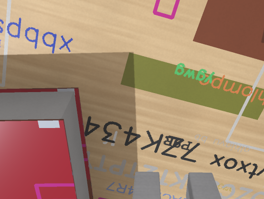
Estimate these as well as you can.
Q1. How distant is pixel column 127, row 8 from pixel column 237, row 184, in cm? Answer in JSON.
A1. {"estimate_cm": 11.3}

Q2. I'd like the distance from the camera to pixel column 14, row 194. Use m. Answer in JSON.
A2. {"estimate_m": 0.134}

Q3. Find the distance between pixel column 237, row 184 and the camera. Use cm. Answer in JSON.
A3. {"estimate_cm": 16.6}

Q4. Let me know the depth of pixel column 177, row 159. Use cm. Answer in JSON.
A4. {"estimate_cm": 15.9}

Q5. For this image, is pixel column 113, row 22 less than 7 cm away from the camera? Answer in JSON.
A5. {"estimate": false}

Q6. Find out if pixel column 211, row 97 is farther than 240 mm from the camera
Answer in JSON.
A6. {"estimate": false}

